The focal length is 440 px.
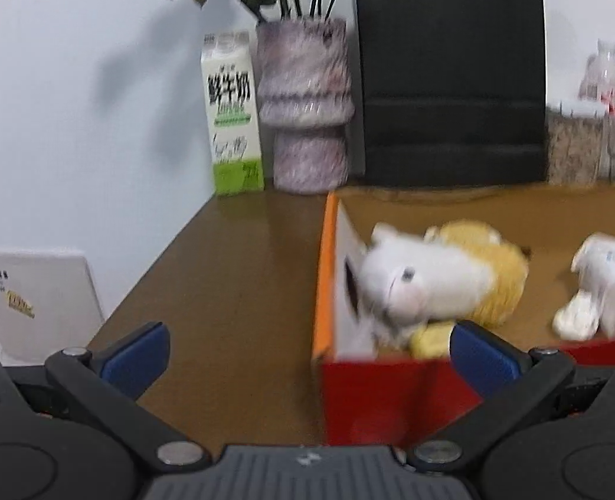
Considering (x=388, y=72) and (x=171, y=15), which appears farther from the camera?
(x=171, y=15)

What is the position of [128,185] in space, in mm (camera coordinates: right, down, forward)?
(-334, -116, 772)

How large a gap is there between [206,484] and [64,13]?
34.07 inches

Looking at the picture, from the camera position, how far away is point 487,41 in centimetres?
49.8

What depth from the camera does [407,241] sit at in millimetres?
288

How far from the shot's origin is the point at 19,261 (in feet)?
2.89

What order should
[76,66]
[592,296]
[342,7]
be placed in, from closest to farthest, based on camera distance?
[592,296] → [342,7] → [76,66]

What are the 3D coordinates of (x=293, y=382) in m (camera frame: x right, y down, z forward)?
(-0.009, 0.086, 0.276)

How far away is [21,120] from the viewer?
2.423 ft

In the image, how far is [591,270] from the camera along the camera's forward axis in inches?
11.51

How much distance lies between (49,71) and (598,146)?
0.96 metres

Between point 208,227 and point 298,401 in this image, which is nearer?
point 298,401

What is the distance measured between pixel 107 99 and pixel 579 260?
757 millimetres

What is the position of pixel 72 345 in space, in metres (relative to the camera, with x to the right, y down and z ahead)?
(-0.577, 0.243, 0.962)

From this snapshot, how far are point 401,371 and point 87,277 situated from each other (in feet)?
2.82

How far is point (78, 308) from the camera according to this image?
90.9 centimetres

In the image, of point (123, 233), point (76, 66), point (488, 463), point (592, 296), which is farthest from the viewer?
point (123, 233)

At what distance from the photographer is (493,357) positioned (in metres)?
0.11

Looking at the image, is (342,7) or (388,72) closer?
(388,72)

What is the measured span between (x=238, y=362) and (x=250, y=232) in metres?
0.23

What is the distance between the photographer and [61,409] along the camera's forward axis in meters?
0.08

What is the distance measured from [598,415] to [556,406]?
2.0 centimetres

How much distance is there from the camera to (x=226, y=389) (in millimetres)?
273
